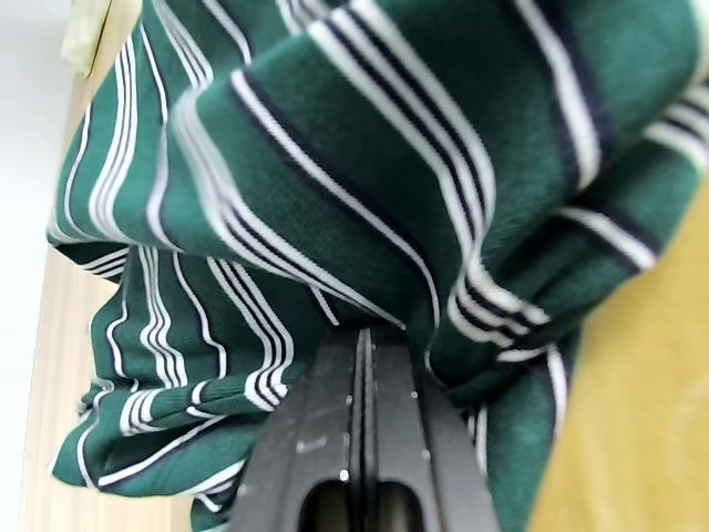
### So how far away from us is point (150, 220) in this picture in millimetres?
~84 millimetres.

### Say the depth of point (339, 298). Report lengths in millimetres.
~90 millimetres.

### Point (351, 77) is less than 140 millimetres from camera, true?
Yes.

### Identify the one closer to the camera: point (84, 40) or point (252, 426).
Point (252, 426).

